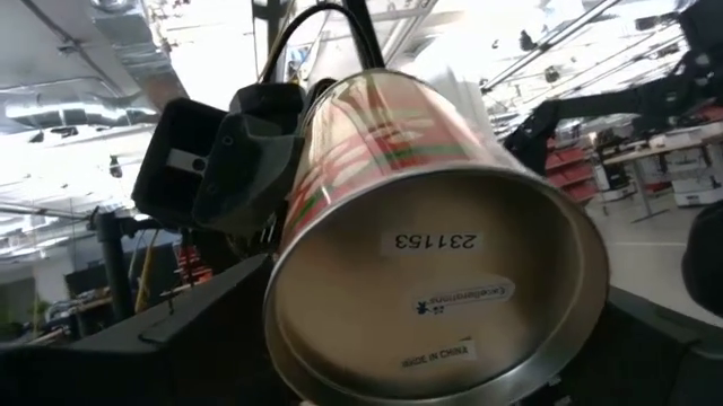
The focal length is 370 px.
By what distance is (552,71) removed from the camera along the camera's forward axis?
4.042m

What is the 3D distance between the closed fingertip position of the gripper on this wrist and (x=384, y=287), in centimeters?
3.1

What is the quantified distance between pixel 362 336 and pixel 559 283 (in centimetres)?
4.4

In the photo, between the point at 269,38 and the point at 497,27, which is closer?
the point at 269,38

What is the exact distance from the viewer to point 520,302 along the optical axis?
0.082 m

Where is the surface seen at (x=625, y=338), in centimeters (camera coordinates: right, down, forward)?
(4.9, 2.5, 6.8)

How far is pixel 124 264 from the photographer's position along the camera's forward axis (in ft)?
3.283

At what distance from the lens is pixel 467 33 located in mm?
3721

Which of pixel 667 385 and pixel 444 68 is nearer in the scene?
pixel 667 385

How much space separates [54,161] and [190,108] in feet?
16.436

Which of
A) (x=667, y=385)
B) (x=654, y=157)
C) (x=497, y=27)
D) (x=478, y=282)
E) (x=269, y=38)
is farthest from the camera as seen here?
(x=654, y=157)

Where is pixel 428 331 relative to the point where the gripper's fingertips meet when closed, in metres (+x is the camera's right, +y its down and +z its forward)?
(0.004, 0.009, -0.026)

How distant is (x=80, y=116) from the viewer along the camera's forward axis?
10.266 ft

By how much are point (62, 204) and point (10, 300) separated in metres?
1.223

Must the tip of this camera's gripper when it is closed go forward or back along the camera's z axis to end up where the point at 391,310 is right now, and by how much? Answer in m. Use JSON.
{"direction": "back", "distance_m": 0.028}

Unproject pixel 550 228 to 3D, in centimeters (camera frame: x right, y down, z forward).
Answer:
(3.7, 0.4, 7.2)

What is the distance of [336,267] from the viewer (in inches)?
3.00

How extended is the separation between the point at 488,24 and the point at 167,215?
13.578 feet

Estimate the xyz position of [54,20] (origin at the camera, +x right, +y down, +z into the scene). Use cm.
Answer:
(-210.2, -126.1, 245.8)

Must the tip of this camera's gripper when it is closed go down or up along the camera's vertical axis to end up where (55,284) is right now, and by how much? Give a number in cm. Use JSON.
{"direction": "down", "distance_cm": 95.3}

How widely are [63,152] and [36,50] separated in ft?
4.967

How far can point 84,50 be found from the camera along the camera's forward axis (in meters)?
2.768

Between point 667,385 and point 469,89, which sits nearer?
point 667,385

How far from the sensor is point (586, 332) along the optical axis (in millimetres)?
76

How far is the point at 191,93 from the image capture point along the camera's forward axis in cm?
325.3

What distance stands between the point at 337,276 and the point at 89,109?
3975mm

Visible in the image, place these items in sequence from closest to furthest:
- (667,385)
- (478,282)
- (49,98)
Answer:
(667,385), (478,282), (49,98)
